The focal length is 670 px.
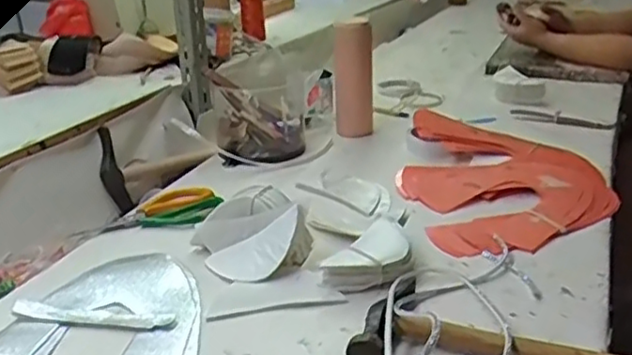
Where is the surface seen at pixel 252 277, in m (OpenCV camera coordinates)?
(-0.069, 0.108, 0.728)

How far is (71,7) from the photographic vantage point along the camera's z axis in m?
1.34

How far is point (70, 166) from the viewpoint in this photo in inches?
36.19

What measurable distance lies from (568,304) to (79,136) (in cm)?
66.6

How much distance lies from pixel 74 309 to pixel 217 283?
0.479ft

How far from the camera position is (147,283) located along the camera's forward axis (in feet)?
2.38

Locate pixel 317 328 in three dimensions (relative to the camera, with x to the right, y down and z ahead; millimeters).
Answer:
(2, 148, 656)

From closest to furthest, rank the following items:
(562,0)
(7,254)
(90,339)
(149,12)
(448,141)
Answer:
(90,339)
(7,254)
(448,141)
(149,12)
(562,0)

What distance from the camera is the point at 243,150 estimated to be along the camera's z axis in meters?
1.06

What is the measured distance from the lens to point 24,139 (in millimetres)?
881

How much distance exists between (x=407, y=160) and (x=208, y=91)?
35.0 centimetres

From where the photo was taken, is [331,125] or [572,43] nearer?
[331,125]

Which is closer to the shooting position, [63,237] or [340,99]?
[63,237]

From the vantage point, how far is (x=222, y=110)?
1.06m

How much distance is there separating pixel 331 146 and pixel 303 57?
0.44 metres

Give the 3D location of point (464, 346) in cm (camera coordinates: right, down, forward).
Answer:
(13.6, 15.5, 61.2)

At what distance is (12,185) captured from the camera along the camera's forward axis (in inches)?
33.11

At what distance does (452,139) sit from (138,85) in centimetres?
51.0

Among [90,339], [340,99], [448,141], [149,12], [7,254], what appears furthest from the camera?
[149,12]

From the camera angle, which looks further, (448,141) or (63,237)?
(448,141)

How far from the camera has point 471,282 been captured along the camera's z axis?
0.71 m

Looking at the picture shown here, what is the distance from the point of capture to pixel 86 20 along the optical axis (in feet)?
4.45

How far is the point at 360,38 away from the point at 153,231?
45.6cm
